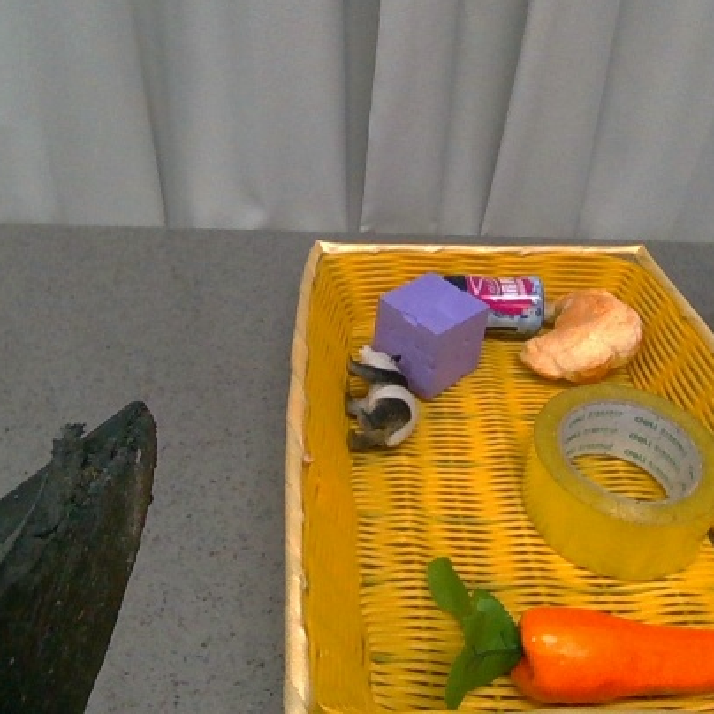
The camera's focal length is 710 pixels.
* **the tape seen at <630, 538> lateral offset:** 4.8 in to the right
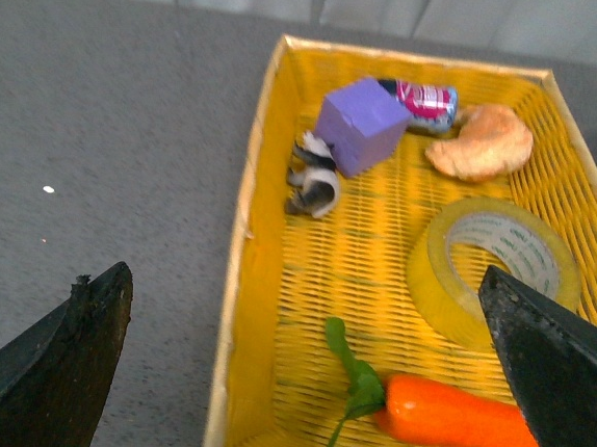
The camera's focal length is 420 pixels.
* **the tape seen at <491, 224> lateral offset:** 6.8 in to the right
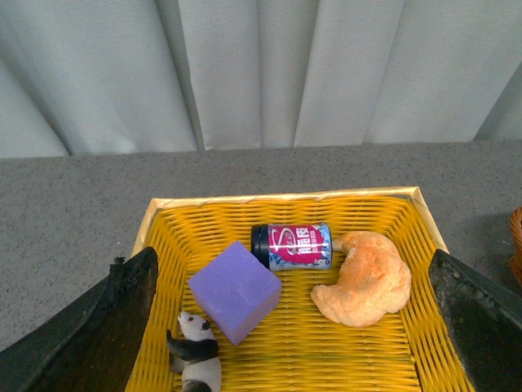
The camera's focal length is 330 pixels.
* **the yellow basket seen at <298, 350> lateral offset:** 1.0 in to the right
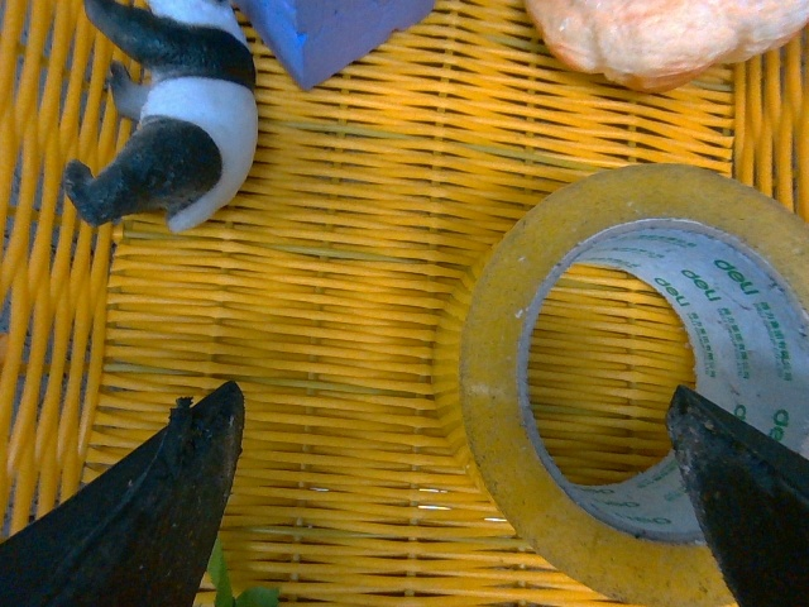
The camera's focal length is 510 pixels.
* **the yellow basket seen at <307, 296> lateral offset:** 1.6 in to the left
